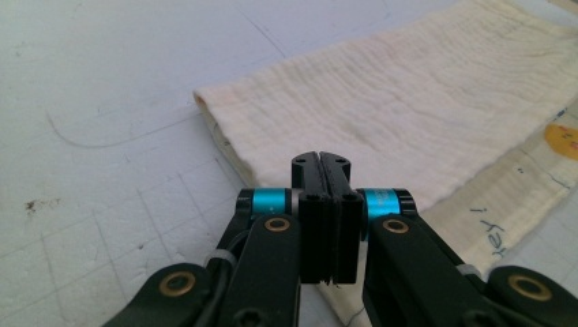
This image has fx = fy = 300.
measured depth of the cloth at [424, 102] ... 0.20 metres
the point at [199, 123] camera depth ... 0.17 metres
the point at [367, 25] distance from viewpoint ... 0.25 metres
